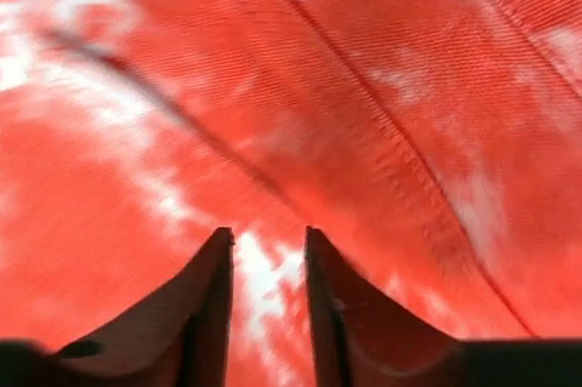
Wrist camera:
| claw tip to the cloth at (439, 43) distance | 6.7 cm |
